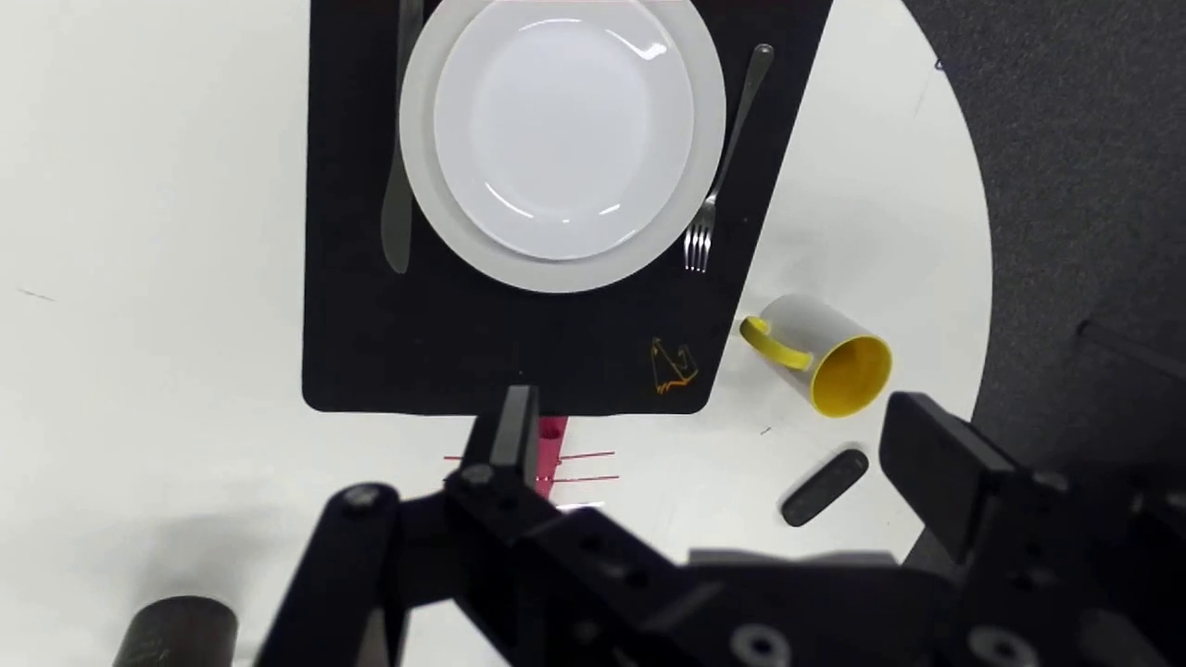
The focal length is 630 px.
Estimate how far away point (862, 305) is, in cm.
64.3
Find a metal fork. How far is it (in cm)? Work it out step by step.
Pixel: (698, 237)
Edges: (689, 270), (761, 43)
Apparent span = sqrt((761 - 689)^2 + (270 - 43)^2) = 238 px
Physical span ≈ 18.7 cm
Distance from the camera = focal length * physical span / apparent span = 630 * 18.7 / 238 = 49.5 cm
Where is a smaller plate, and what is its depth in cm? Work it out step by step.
Pixel: (561, 109)
Edges: (435, 131), (692, 129)
Apparent span = sqrt((692 - 435)^2 + (131 - 129)^2) = 257 px
Physical span ≈ 18.9 cm
Distance from the camera = focal length * physical span / apparent span = 630 * 18.9 / 257 = 46.3 cm
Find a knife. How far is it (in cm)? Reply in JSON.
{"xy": [397, 197], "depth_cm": 45.9}
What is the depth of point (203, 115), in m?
0.405
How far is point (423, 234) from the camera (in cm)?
47.7
